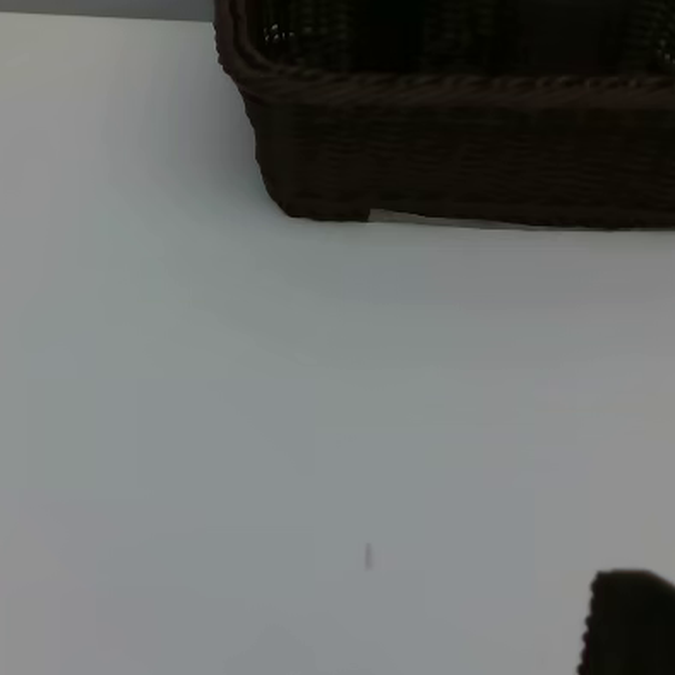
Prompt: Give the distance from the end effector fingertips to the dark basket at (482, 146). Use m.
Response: 0.402 m

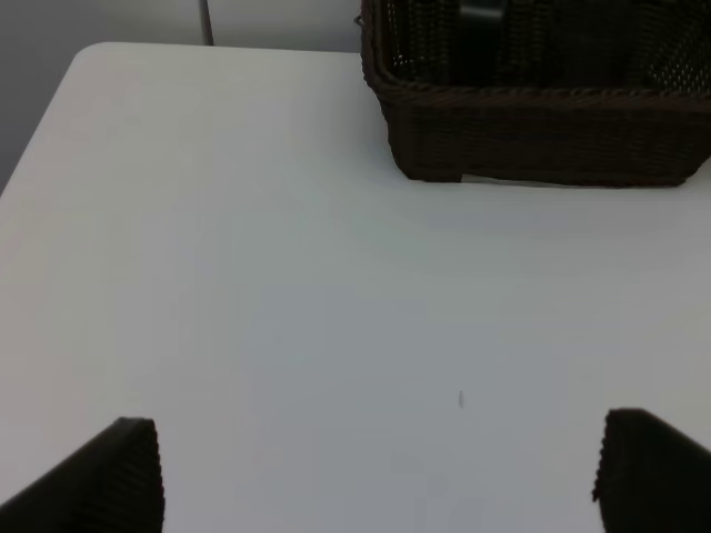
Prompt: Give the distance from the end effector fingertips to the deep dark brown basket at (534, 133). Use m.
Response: 0.402 m

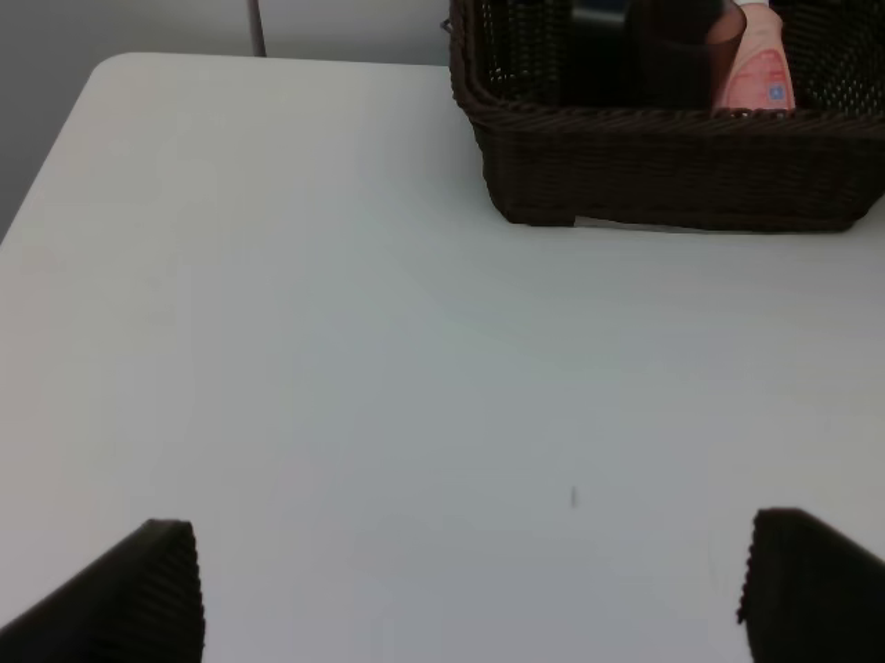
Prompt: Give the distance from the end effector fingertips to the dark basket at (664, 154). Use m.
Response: 0.395 m

